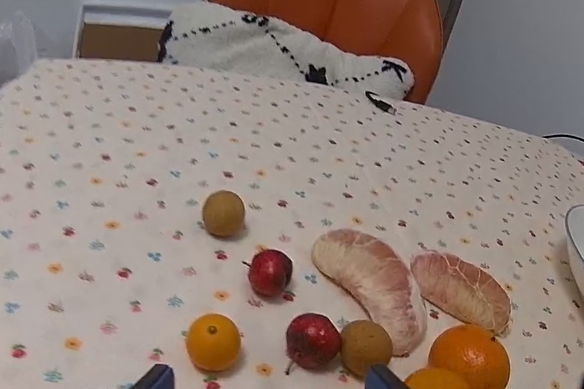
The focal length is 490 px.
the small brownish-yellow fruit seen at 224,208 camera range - 274 millimetres
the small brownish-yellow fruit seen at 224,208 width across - 25 millimetres
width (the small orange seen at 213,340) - 23 millimetres
